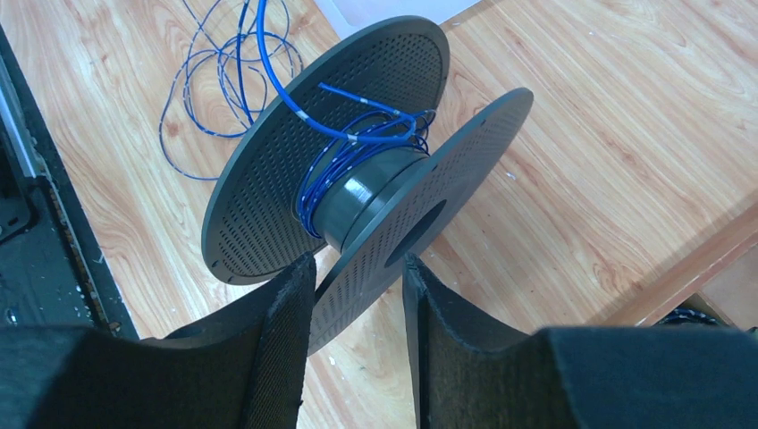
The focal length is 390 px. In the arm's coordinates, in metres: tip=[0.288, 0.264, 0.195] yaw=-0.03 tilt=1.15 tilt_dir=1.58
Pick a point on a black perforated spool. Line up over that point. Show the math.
Black perforated spool: at (385, 64)
Spot straight below the gripper: (360, 262)
Error right in the image ≈ 0.009 m
Error up in the image ≈ 0.096 m
Image right, in the arm's axes = (cos(yaw), sin(yaw)) = (cos(-0.03), sin(-0.03)) = (1.000, -0.030)
Image up, in the arm's axes = (-sin(yaw), cos(yaw)) = (0.030, 1.000)
Move = error right * image right + error up * image up = 0.009 * (1.000, -0.030) + 0.096 * (0.030, 1.000) = (0.012, 0.096) m
New position = tip + move = (0.288, 0.264) + (0.012, 0.096) = (0.300, 0.360) m
Distance to move = sqrt(0.012^2 + 0.096^2) = 0.097 m
Already lined up (within 0.02 m)? 0.097 >= 0.02, so no
